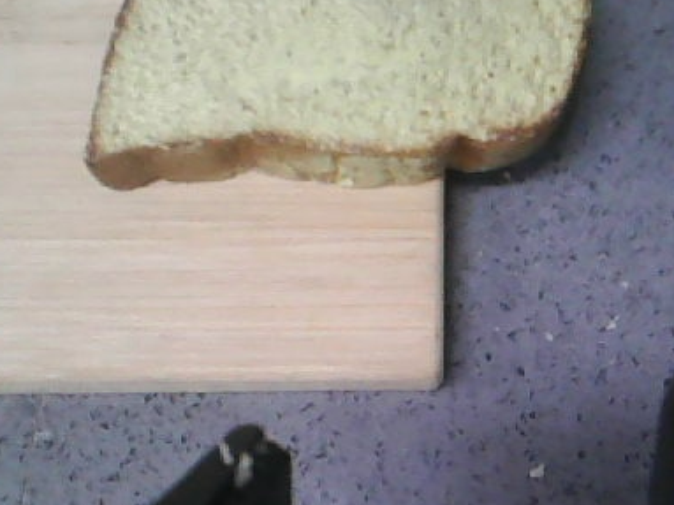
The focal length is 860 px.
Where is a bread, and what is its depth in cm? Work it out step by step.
Location: (345, 20)
Endpoints: (118, 20), (584, 31)
Apparent size = √((584 - 118)² + (31 - 20)²) = 466 px
Actual size ≈ 13.9 cm
Depth = focal length × actual size / apparent size = 860 × 13.9 / 466 = 25.7 cm
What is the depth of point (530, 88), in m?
0.25
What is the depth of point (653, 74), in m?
0.29
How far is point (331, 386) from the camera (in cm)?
23.9
